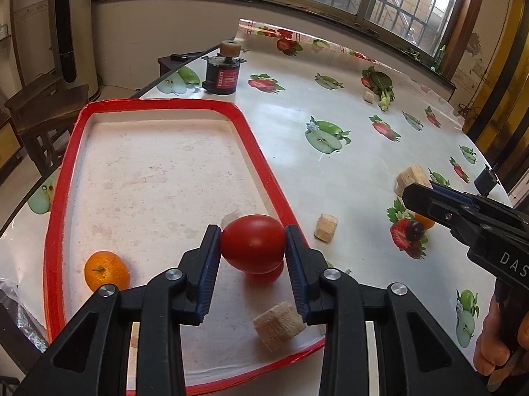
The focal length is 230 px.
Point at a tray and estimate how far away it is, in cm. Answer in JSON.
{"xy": [151, 172], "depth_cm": 22.3}
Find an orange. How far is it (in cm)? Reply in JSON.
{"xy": [105, 268], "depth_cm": 12.1}
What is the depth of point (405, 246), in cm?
22.8
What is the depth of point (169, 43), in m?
1.387
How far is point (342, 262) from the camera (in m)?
0.204
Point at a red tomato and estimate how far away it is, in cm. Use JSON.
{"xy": [254, 240], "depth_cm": 10.5}
